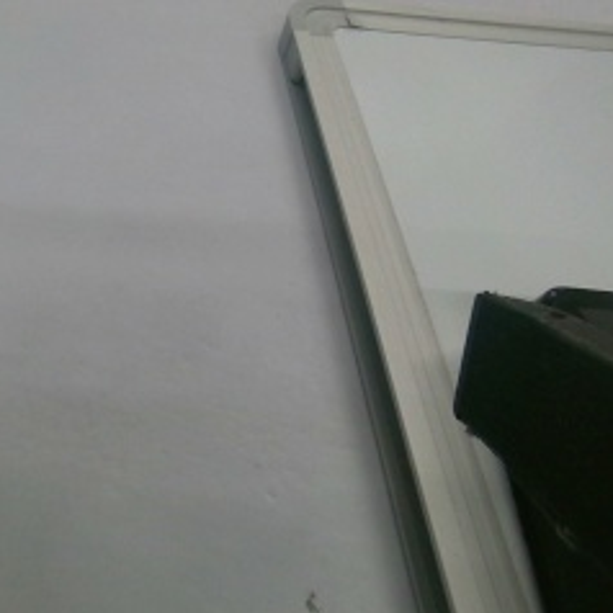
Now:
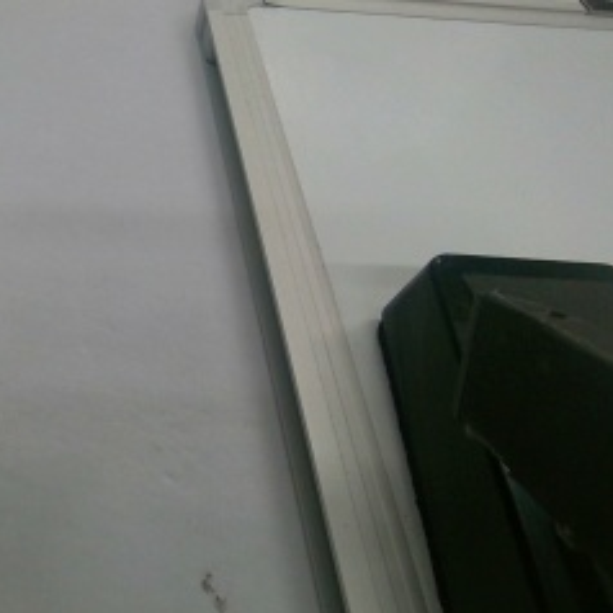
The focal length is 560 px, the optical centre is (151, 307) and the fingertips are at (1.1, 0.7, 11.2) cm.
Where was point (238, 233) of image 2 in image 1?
[328, 254]
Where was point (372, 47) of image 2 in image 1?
[458, 71]
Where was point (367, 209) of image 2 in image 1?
[462, 235]
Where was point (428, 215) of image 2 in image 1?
[532, 245]
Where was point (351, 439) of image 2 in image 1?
[456, 467]
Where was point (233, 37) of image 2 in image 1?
[320, 57]
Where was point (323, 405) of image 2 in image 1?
[427, 432]
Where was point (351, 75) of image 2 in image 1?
[438, 99]
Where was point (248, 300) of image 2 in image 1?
[343, 321]
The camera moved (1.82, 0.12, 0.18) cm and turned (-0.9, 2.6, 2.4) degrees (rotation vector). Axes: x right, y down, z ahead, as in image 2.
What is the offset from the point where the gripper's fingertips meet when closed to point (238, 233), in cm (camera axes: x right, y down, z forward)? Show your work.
Match in image 1: (328, 254)
Lens distortion: small
Corrected for the turn = (328, 254) rotated by (0.9, -2.6, -2.4) degrees = (298, 239)
Disparity in x = 298 - 238 = 60 px
Pixels from centre = 298 - 151 = 147 px
Depth = (focal length * move right - pixels from centre * move ahead) / disparity = (560 * 1.82 - 147 * 0.18) / 60 = (1019.2 - 26.46) / 60 = 992.74 / 60 = 16.5 cm
Right of the camera = (x - centre x) * depth / focal length = (238 - 151) * 16.5 / 560 = 2.6 cm
Down from the camera = (y - centre y) * depth / focal length = (233 - 307) * 16.5 / 560 = -2.2 cm
From the fingertips = (right, down, depth) - fingertips = (2.6, -2.2, 16.5) - (1.1, 0.7, 11.2) = (1.5, -2.9, 5.3) cm
Between the fingers? no
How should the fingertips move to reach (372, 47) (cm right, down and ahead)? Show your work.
Match in image 1: (458, 71)
Lens distortion: small
Corrected for the turn = (458, 71) rotated by (0.9, -2.6, -2.4) degrees = (418, 54)
Disparity in x = 418 - 372 = 46 px
Pixels from centre = 418 - 151 = 267 px
Depth = (focal length * move right - pixels from centre * move ahead) / disparity = (560 * 1.82 - 267 * 0.18) / 46 = (1019.2 - 48.06) / 46 = 971.14 / 46 = 21.1 cm
Right of the camera = (x - centre x) * depth / focal length = (372 - 151) * 21.1 / 560 = 8.3 cm
Down from the camera = (y - centre y) * depth / focal length = (47 - 307) * 21.1 / 560 = -9.8 cm
From the fingertips = (right, down, depth) - fingertips = (8.3, -9.8, 21.1) - (1.1, 0.7, 11.2) = (7.2, -10.5, 9.9) cm
Between the fingers? no
